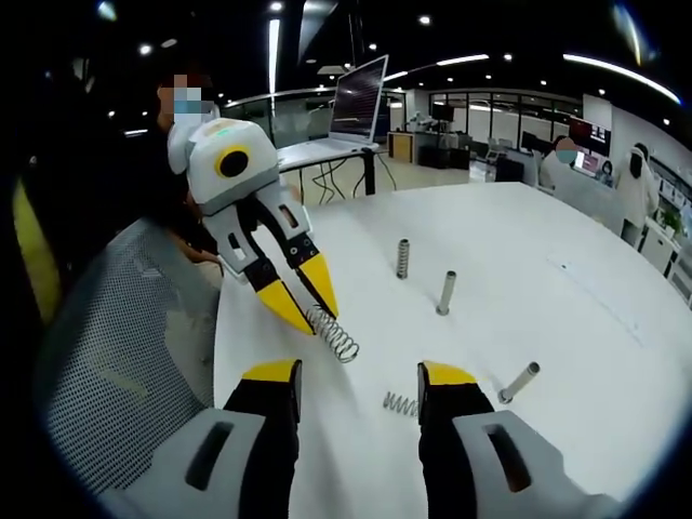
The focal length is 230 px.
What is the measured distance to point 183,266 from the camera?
0.262 meters

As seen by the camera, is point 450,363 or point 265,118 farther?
point 265,118

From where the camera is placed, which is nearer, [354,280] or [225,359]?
[225,359]

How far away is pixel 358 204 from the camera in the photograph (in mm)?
572

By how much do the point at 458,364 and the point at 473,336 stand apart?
0.043m

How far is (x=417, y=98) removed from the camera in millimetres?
4884

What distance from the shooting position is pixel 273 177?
6.99 inches

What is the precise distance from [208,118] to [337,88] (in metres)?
0.702

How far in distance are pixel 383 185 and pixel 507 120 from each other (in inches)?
164.57

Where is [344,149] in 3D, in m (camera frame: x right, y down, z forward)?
(-0.025, -0.265, 0.484)

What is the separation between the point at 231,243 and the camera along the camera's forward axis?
0.162 m

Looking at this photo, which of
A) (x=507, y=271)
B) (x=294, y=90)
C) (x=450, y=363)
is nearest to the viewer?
(x=450, y=363)

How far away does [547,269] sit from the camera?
30.9 centimetres

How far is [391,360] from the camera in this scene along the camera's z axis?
0.699 ft

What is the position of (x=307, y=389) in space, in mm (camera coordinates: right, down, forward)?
(-45, 118, 189)

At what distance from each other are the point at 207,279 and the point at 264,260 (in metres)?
0.223

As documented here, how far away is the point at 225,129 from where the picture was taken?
0.120 meters
